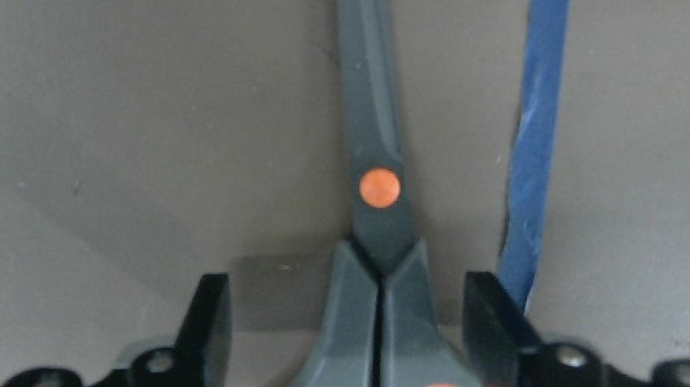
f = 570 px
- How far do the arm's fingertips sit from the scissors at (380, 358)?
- 1.6 cm
